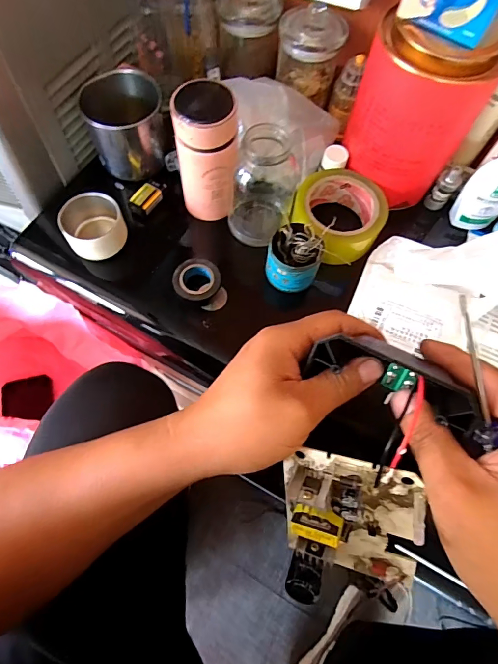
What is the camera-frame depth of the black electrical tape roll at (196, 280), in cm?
44.3
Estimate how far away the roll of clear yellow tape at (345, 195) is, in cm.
46.2
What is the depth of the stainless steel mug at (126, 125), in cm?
48.0
